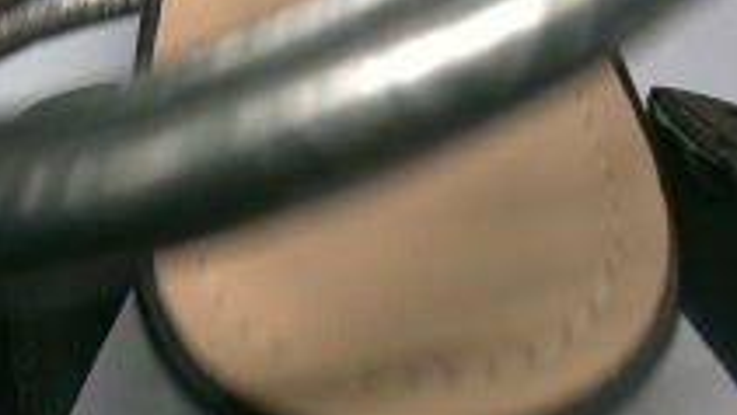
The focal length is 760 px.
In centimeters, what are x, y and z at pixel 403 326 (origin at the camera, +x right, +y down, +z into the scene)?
(0.3, 1.0, 6.6)

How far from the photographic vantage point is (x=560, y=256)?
6.9 cm

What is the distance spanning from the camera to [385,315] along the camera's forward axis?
6.6 centimetres

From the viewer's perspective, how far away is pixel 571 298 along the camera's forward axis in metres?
0.07

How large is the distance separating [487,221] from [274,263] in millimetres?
20

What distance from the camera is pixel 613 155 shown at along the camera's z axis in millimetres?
72

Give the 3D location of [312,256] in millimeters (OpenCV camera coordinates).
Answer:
(-5, 4, 69)

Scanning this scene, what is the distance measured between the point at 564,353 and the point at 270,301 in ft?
0.08

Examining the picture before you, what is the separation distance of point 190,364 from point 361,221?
0.061ft

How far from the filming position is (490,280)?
0.223ft

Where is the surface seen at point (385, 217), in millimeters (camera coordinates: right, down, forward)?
(1, 1, 66)

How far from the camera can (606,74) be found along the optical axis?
0.241ft

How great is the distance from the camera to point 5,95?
0.433 ft

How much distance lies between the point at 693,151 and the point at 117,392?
0.09m

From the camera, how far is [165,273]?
0.06 metres

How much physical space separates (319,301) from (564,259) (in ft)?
0.07

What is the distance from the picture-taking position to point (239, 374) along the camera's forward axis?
0.06 meters

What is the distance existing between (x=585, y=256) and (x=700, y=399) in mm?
59
